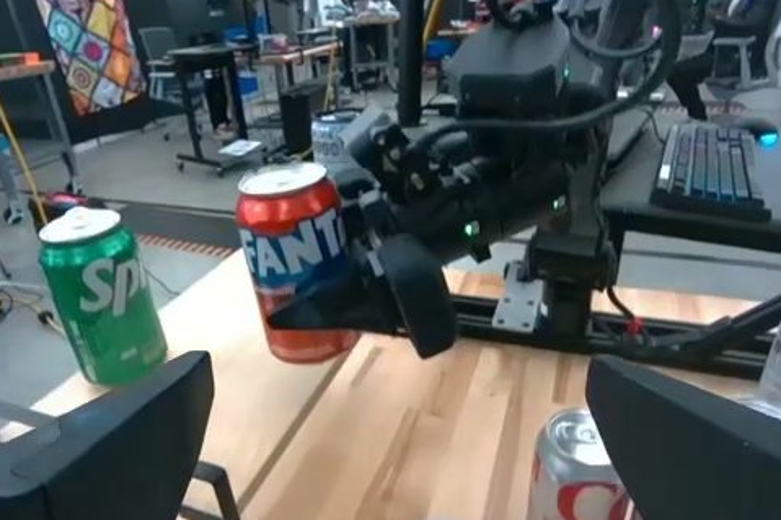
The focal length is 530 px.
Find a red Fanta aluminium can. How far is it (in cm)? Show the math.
Position in the image: (289, 207)
Edge pixels: (251, 274), (348, 253)
Span in the image = sqrt((348 - 251)^2 + (274 - 253)^2) = 99 px
Physical span ≈ 6.1 cm
Distance from the camera = focal length * physical span / span in the image = 530 * 6.1 / 99 = 32.7 cm
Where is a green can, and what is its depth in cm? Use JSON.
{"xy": [90, 251], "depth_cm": 34.8}
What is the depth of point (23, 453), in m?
0.064
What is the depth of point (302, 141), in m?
4.503
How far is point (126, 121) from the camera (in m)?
5.563
